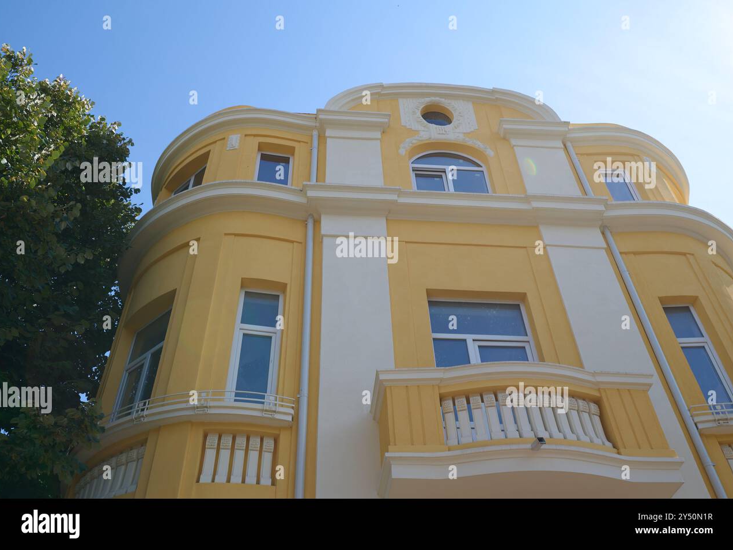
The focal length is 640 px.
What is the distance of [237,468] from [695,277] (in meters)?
9.07

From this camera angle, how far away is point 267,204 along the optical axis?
39.4ft

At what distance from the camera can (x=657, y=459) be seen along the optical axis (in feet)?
27.0

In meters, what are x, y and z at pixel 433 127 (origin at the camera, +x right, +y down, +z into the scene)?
(1.55, -3.44, 14.81)

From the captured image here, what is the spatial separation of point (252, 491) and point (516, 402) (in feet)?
12.0

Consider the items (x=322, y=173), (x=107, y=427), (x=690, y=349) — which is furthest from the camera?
(x=322, y=173)

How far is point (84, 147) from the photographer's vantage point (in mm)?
12528

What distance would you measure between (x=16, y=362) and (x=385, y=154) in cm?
821

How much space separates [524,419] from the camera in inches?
324

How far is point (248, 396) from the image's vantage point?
968cm

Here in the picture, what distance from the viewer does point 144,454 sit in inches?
349

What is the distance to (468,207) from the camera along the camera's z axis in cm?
1253

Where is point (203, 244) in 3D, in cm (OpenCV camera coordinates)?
(-295, -56, 1148)

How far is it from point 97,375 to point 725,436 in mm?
12174

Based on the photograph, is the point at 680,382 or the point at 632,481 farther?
the point at 680,382

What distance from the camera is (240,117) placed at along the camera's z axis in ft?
46.2

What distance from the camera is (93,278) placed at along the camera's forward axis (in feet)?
40.9

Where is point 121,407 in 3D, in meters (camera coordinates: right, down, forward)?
(-4.05, 2.19, 10.54)

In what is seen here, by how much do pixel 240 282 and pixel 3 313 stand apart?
12.1ft

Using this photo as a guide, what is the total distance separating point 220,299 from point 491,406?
4748 millimetres
